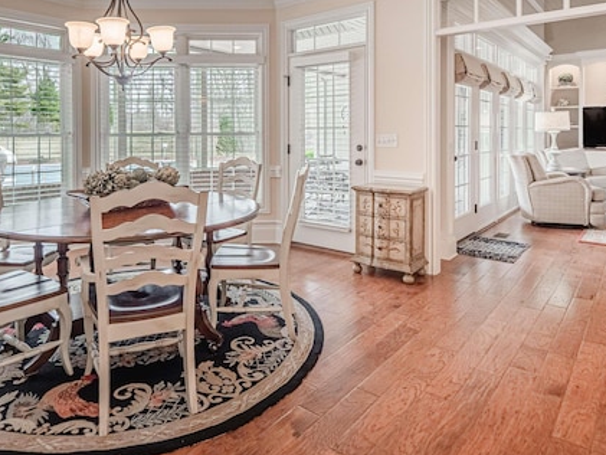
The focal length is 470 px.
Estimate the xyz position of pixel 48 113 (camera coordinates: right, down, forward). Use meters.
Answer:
(-2.71, -1.21, 4.80)

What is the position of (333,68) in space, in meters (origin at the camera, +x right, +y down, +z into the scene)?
(0.32, -1.69, 4.88)

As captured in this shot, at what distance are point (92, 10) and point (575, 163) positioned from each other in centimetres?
782

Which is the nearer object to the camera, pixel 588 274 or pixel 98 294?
pixel 98 294

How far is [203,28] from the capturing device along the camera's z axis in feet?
16.6

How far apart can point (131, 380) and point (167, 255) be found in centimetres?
82

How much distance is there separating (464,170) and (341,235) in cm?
169

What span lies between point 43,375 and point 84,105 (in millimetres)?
3489

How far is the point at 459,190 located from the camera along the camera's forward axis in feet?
18.0

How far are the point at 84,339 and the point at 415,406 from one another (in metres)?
2.04

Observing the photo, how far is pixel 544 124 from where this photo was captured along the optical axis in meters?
7.91

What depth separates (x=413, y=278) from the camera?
4190 mm

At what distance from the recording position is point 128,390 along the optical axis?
2355mm

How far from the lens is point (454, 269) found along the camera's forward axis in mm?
4545

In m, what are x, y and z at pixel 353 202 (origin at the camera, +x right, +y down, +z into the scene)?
(0.52, -0.27, 4.95)

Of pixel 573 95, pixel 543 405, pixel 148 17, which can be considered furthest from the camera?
pixel 573 95

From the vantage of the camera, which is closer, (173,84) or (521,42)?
(173,84)

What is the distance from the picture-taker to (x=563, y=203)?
6.39m

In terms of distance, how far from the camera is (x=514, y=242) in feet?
18.4

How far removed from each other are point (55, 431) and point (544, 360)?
248 cm

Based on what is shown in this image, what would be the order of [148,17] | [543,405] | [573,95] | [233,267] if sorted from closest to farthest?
[543,405] < [233,267] < [148,17] < [573,95]

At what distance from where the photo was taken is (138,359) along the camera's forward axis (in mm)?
2676

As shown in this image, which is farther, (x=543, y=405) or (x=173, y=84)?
(x=173, y=84)
